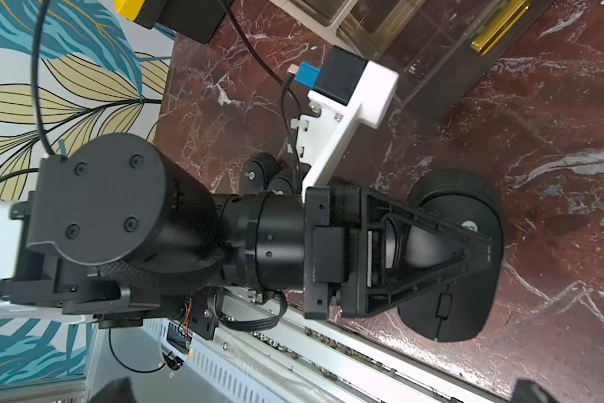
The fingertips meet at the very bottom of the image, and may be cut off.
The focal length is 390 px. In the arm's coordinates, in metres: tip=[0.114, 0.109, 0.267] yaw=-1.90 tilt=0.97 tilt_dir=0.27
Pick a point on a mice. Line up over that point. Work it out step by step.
Mice: pixel (447, 312)
Spot straight below the gripper: (542, 335)
Gap right in the image ≈ -0.026 m
Gap up in the image ≈ 0.017 m
Image right, in the arm's axes = (cos(yaw), sin(yaw)) = (cos(-1.90), sin(-1.90)) = (-0.323, -0.946)
Image up, in the arm's axes = (-sin(yaw), cos(yaw)) = (0.946, -0.323)
Move = gap right × image right + gap up × image up = -0.026 × (-0.323, -0.946) + 0.017 × (0.946, -0.323) = (0.024, 0.019) m
New position = tip + move = (0.114, 0.109) + (0.024, 0.019) = (0.138, 0.128) m
Distance to move = √(0.024² + 0.019²) = 0.031 m
Lined up to begin with (within 0.02 m)? 0.031 ≥ 0.02, so no
